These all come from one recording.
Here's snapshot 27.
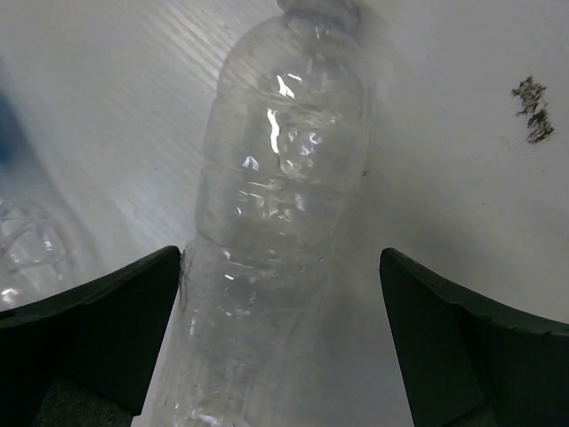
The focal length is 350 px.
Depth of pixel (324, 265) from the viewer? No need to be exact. 17cm from the camera.
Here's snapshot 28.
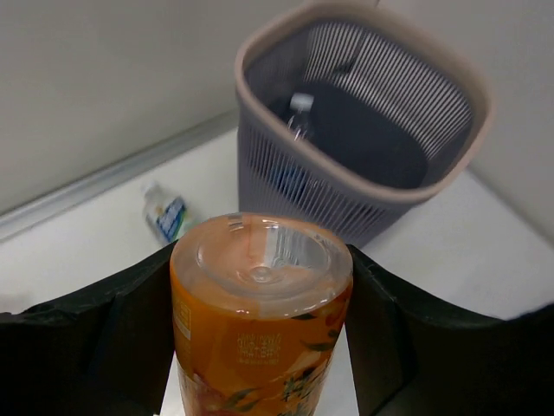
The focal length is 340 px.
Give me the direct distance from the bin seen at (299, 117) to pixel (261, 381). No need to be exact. It's about 44cm.
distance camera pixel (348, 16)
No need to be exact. It's about 43cm away.
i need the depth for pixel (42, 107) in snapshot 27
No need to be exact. Pixel (42, 107) in snapshot 27 sits about 17cm away.
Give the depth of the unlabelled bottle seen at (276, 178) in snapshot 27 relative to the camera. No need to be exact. That's 17cm.
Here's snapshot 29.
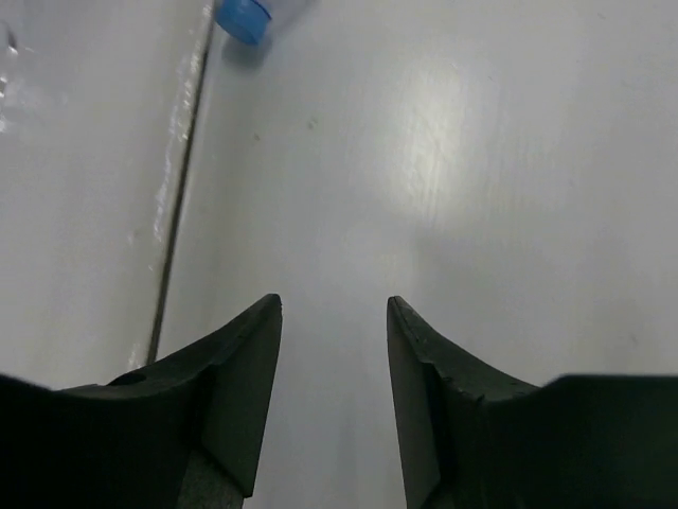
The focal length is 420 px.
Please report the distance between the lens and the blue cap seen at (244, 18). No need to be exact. I'd estimate 27cm.
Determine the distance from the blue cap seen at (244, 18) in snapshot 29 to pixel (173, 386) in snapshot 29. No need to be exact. The distance is about 26cm.
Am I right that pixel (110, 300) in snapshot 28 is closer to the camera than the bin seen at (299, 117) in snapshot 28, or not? Yes.
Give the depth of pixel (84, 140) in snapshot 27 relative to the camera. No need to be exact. About 18cm.
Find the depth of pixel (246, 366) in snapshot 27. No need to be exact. 18cm, roughly.
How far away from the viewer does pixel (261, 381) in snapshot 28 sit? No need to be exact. 10cm, roughly.
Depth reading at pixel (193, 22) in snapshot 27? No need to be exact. Pixel (193, 22) in snapshot 27 sits about 16cm away.
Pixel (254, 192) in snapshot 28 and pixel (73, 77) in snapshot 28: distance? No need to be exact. Approximately 28cm.
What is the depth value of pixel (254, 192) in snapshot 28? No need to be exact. It's 44cm away.
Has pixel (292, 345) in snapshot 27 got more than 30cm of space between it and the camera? No.
